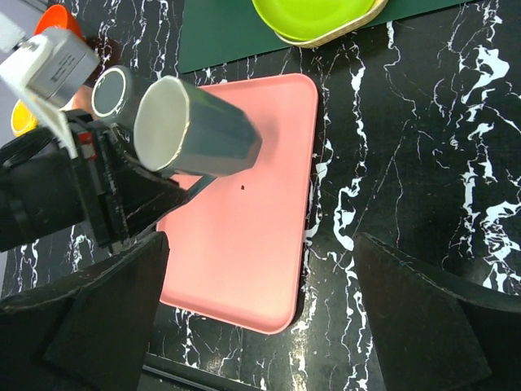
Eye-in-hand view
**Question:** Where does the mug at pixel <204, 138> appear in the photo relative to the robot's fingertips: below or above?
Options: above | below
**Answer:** above

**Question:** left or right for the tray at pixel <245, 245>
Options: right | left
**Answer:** left

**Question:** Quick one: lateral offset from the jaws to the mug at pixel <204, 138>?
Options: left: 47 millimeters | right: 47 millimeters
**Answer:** left: 47 millimeters

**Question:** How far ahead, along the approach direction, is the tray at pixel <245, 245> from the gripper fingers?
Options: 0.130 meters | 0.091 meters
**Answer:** 0.130 meters

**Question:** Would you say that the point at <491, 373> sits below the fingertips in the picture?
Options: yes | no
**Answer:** yes

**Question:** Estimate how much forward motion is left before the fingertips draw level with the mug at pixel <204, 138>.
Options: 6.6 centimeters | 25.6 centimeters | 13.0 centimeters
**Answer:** 13.0 centimeters

